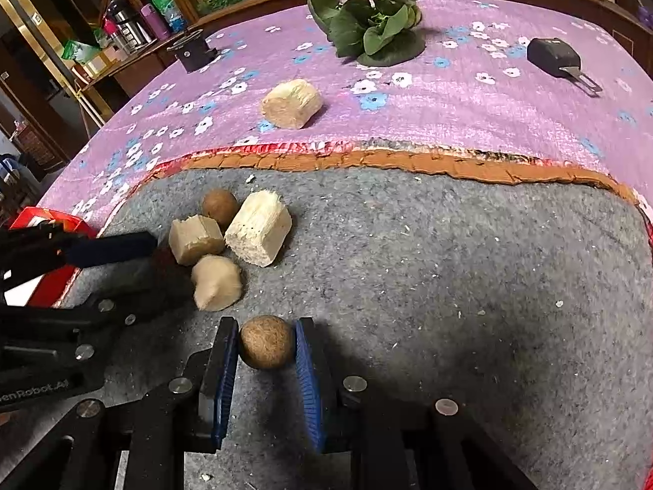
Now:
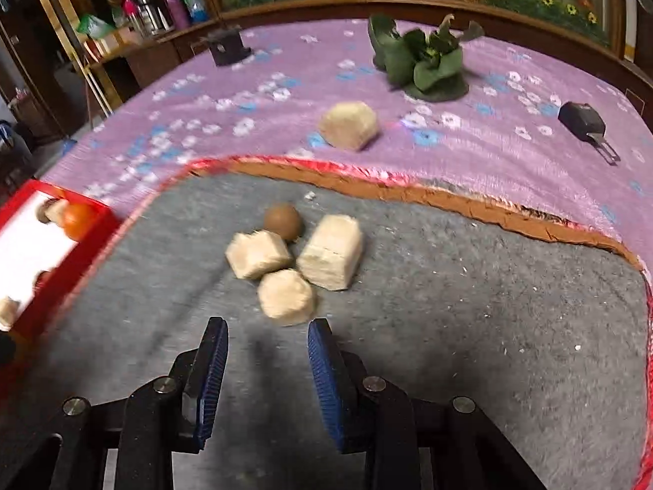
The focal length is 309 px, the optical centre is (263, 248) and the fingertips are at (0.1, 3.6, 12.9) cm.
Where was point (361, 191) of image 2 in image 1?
[298, 165]
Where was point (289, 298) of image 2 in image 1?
[218, 277]
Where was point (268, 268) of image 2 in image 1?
[198, 250]
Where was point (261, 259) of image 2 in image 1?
[191, 241]
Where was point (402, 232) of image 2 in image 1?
[337, 199]
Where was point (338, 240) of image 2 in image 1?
[254, 215]
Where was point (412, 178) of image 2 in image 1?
[349, 143]
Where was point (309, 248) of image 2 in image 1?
[232, 227]
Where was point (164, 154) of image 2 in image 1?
[136, 164]
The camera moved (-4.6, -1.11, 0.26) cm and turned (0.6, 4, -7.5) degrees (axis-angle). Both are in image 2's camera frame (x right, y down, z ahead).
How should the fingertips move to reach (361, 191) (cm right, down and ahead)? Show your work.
Match in image 1: (298, 165)
Lens distortion: small
Corrected for the turn = (298, 165) rotated by (-0.6, -4, 7.5) degrees = (286, 173)
Disparity in x = 286 - 361 = -75 px
Pixels from centre = 286 - 263 = 23 px
Depth = (focal length · move right - pixels from centre · move ahead) / disparity = (309 · (-4.6) - 23 · 0.26) / (-75) = (-1421.4 - 5.98) / (-75) = -1427.38 / (-75) = 19.0 cm
Right of the camera ≈ 6.3 cm
Down from the camera ≈ -3.7 cm
From the fingertips = (right, down, depth) - fingertips = (6.3, -3.7, 19.0) - (0.1, 3.6, 12.9) = (6.2, -7.3, 6.1) cm
Would the fingertips close on that exact spot? no
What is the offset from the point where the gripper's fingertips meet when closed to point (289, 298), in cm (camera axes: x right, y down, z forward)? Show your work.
Match in image 1: (218, 277)
Lens distortion: small
Corrected for the turn = (218, 277) rotated by (-0.6, -4, 7.5) degrees = (192, 273)
Disparity in x = 192 - 289 = -97 px
Pixels from centre = 192 - 263 = -71 px
Depth = (focal length · move right - pixels from centre · move ahead) / disparity = (309 · (-4.6) - (-71) · 0.26) / (-97) = (-1421.4 - (-18.46)) / (-97) = -1402.94 / (-97) = 14.5 cm
Right of the camera = (x - centre x) · depth / focal length = (289 - 263) · 14.5 / 309 = 1.2 cm
Down from the camera = (y - centre y) · depth / focal length = (298 - 248) · 14.5 / 309 = 2.3 cm
From the fingertips = (right, down, depth) - fingertips = (1.2, 2.3, 14.5) - (0.1, 3.6, 12.9) = (1.1, -1.3, 1.6) cm
Would the fingertips close on that exact spot? no
